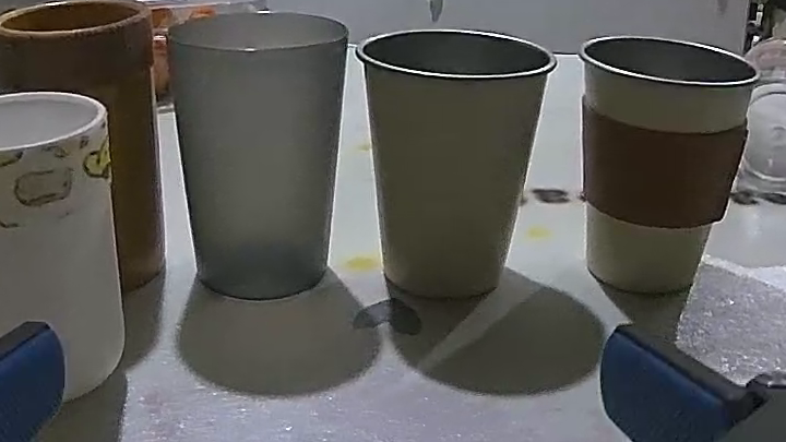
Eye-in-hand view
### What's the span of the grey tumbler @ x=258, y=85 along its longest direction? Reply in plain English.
The object referred to as the grey tumbler @ x=258, y=85 is roughly 5.1 in long.

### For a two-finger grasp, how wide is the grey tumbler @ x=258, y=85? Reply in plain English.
The grey tumbler @ x=258, y=85 is approximately 2.6 in in width.

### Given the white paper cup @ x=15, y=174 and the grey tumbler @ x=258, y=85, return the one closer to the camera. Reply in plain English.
For the white paper cup @ x=15, y=174 versus the grey tumbler @ x=258, y=85, closer to the camera is the white paper cup.

